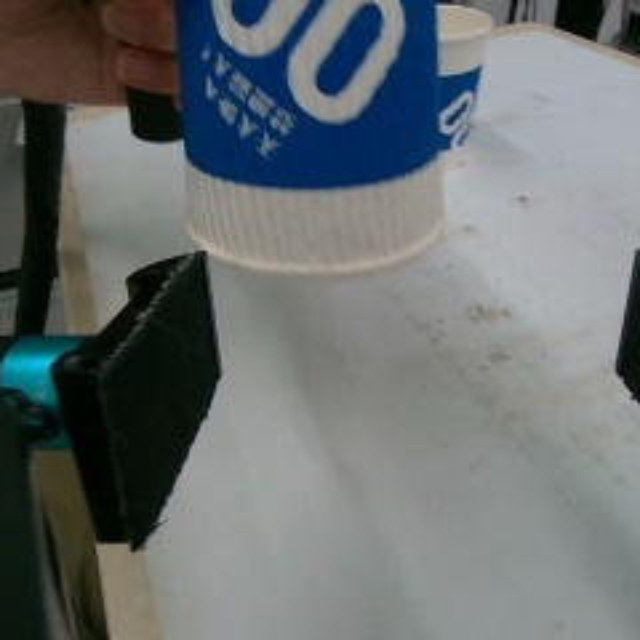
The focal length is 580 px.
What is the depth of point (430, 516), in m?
0.206
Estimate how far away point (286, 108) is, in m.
0.130
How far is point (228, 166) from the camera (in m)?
0.140
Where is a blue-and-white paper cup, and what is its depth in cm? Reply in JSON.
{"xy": [308, 73], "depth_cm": 12.6}
